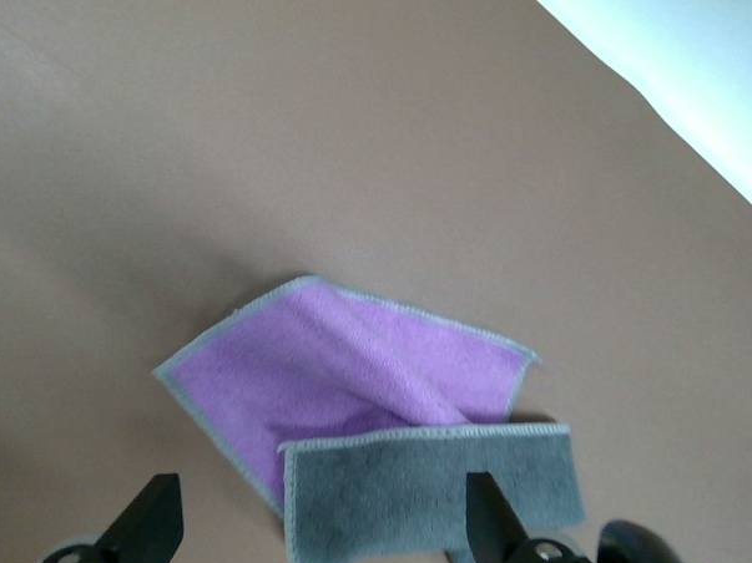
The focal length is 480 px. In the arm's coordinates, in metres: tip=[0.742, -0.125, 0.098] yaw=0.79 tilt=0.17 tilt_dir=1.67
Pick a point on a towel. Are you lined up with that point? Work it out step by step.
Towel: at (366, 411)
Where the gripper would land: (315, 415)
Error right in the picture ≈ 0.026 m
Error up in the picture ≈ 0.003 m
Picture right, in the arm's axes = (cos(yaw), sin(yaw)) = (cos(0.79), sin(0.79)) = (0.704, 0.710)
Picture up, in the arm's axes = (-sin(yaw), cos(yaw)) = (-0.710, 0.704)
Move = error right · picture right + error up · picture up = 0.026 · (0.704, 0.710) + 0.003 · (-0.710, 0.704) = (0.016, 0.021) m
New position = tip + move = (0.742, -0.125) + (0.016, 0.021) = (0.758, -0.104) m
Distance to move = √(0.016² + 0.021²) = 0.026 m
Lined up (within 0.02 m)? 0.026 ≥ 0.02, so no
